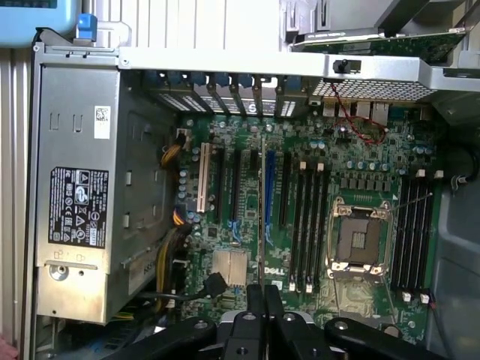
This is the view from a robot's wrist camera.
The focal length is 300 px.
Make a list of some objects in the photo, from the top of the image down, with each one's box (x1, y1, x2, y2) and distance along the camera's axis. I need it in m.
1. green circuit board: [294, 29, 466, 64]; 0.296 m
2. green motherboard: [177, 105, 446, 344]; 0.365 m
3. green circuit board: [177, 106, 446, 343]; 0.359 m
4. black cable connector: [174, 133, 187, 148]; 0.323 m
5. black cable connector: [178, 223, 193, 236]; 0.318 m
6. black cable connector: [137, 272, 228, 302]; 0.330 m

